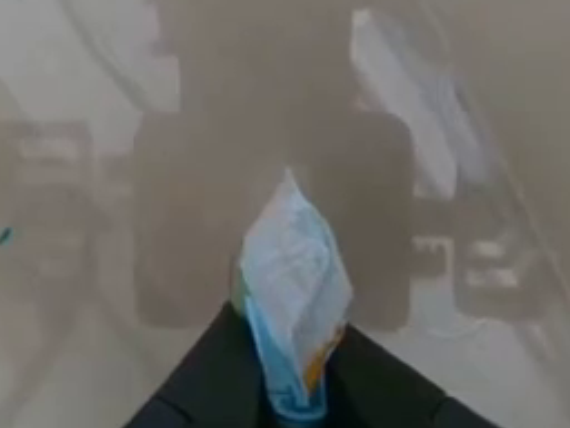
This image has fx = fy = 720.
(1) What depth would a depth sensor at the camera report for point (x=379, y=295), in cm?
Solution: 12.8
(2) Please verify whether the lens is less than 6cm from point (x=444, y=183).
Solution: no
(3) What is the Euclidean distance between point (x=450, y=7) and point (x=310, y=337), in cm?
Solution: 6.0
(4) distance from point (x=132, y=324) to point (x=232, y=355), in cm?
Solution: 4.9
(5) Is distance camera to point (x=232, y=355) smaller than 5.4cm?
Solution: no
